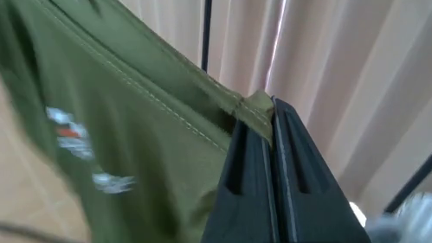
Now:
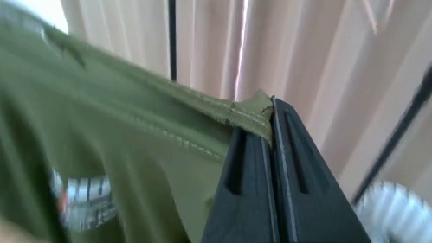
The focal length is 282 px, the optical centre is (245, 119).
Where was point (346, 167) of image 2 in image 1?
[379, 171]
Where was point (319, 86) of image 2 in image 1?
[359, 82]
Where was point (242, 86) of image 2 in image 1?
[274, 77]
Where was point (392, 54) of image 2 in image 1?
out of view
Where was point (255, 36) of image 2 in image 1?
[294, 26]
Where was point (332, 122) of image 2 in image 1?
[369, 122]
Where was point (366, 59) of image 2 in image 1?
[416, 56]
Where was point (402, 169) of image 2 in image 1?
out of view
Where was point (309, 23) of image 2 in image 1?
[355, 14]
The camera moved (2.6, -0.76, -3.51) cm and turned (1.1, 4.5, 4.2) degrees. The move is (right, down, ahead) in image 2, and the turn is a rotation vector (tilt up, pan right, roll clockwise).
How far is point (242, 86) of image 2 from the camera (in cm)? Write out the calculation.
Same point in image 1: (274, 77)
Lens distortion: small
Corrected for the turn = (274, 77) rotated by (-1.1, -4.5, -4.2) degrees = (249, 82)
Disparity in x = 249 − 242 = 7 px, too small to triangulate
Depth by eye ≈ 101.4 cm
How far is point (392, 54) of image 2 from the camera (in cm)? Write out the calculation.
Same point in image 1: out of view, so can't triangulate
Depth by eye ≈ 69.2 cm
